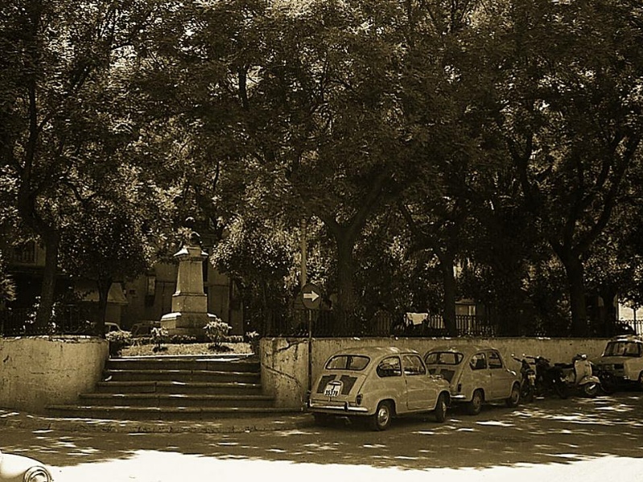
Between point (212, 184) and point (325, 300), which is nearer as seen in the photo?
point (212, 184)

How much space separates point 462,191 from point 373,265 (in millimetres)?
5393

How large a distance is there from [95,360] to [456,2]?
1404 cm

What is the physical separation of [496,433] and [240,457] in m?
5.52

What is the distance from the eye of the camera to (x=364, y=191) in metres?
23.1

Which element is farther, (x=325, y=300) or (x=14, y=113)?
(x=325, y=300)

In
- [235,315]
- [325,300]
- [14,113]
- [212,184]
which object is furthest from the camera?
[235,315]

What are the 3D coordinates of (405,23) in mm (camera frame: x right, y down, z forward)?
(2254, -5797, 21905)

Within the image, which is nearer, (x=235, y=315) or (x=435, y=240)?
(x=435, y=240)

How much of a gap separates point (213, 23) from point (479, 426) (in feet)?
36.8

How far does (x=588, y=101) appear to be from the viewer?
80.6 feet

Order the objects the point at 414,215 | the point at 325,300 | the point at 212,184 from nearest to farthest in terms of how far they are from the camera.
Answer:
the point at 212,184 → the point at 414,215 → the point at 325,300

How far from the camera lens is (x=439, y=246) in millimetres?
26967

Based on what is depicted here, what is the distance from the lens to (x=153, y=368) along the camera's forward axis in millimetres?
20690

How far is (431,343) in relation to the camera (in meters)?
22.7

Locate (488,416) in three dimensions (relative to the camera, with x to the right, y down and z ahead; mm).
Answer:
(3905, 4093, 19154)

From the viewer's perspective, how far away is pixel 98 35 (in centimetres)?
2117

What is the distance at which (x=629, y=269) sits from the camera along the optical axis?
1277 inches

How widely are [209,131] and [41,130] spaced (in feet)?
16.1

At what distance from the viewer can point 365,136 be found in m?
19.1

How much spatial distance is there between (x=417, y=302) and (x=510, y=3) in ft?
43.5

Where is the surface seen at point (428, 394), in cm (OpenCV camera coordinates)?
(228, 327, 1747)

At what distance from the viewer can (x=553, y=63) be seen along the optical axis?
23.0 meters
